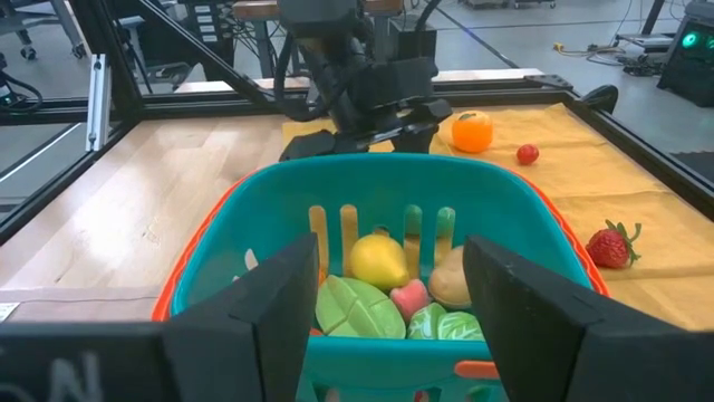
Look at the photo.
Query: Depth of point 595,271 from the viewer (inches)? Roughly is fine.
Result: 8 inches.
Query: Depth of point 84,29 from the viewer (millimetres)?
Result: 517 millimetres.
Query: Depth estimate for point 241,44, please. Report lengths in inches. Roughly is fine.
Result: 77 inches.
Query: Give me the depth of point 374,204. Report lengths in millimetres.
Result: 296 millimetres.
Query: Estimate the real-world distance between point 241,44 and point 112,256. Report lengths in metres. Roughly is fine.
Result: 1.88 metres.
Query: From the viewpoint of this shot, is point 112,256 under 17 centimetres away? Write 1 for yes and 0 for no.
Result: 0
